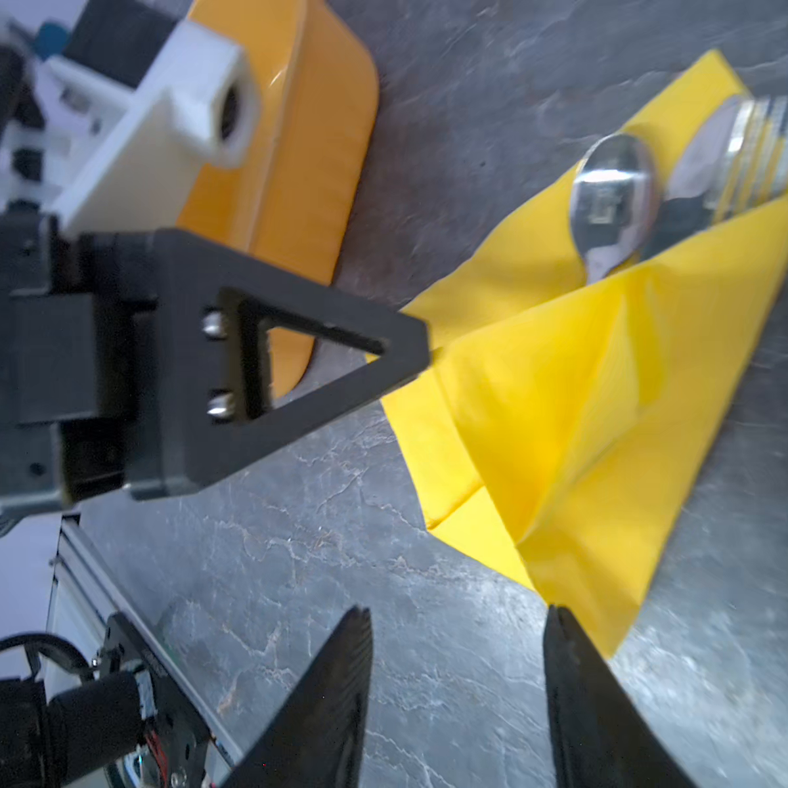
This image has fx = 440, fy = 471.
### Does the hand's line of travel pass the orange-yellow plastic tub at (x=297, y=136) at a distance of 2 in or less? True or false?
false

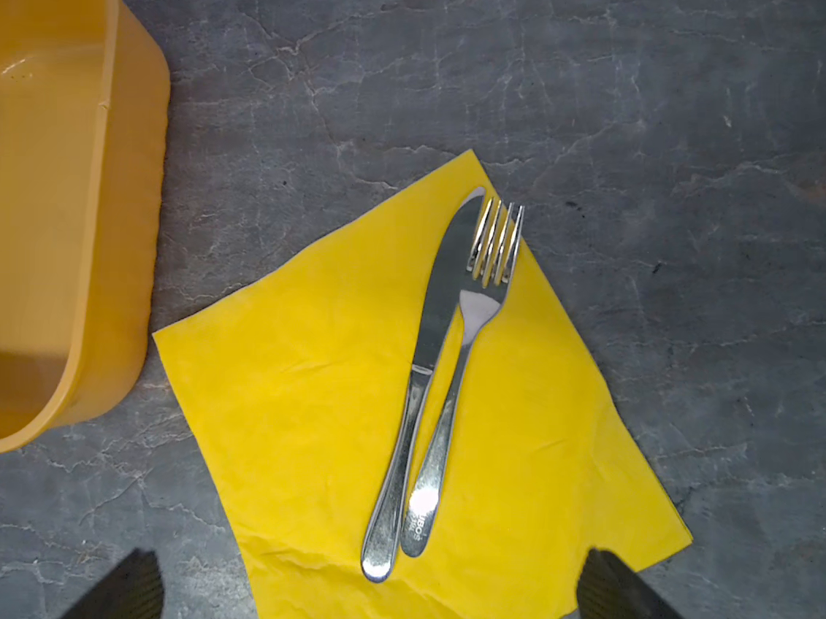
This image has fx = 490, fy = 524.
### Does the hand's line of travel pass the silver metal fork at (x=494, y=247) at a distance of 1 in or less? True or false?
false

